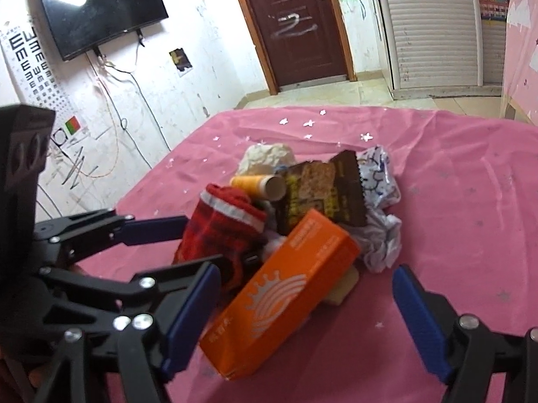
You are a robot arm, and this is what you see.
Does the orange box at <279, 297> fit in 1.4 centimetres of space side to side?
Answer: No.
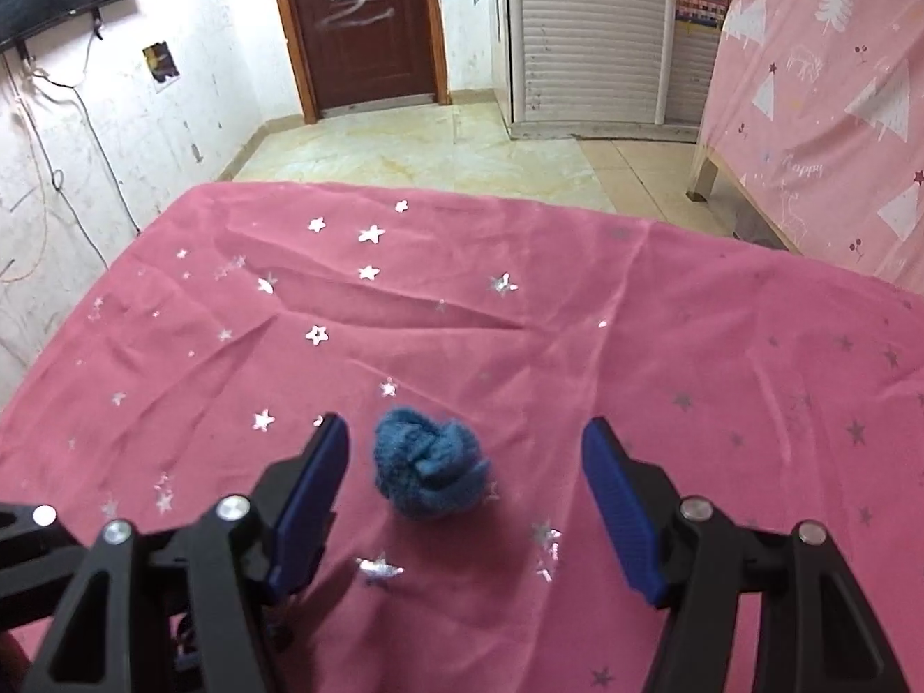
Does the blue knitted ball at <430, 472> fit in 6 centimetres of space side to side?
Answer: Yes.
